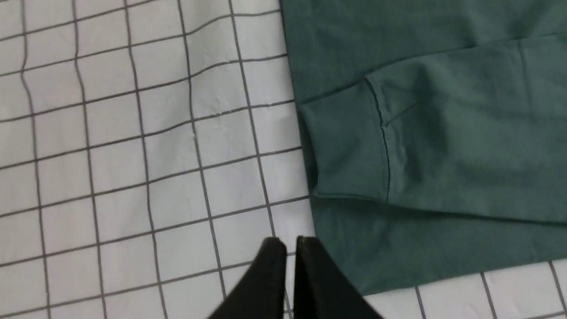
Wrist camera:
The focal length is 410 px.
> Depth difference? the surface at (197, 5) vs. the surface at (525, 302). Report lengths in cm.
6.8cm.
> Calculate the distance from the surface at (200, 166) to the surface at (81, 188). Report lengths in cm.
9.9cm.
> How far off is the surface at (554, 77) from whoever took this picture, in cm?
31.9cm.
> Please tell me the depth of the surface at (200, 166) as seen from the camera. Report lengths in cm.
32.5cm.
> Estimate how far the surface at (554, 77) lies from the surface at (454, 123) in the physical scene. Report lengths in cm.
8.7cm.
